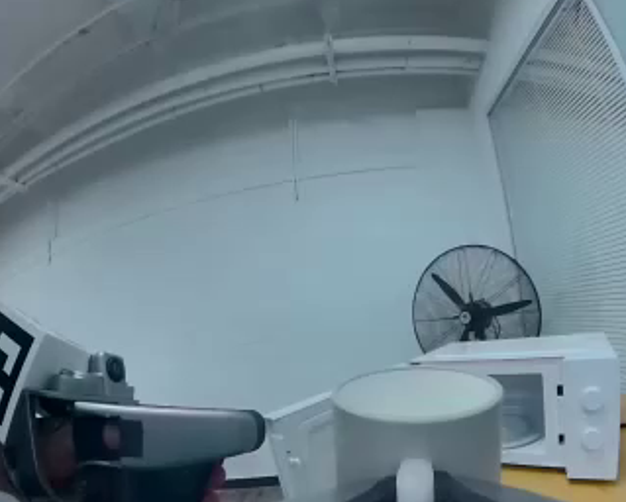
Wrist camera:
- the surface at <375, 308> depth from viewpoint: 1.9 meters
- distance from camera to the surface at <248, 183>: 2.3 meters
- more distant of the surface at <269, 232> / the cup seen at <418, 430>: the surface at <269, 232>
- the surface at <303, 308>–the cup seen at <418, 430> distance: 1.9 meters
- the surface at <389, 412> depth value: 0.1 meters
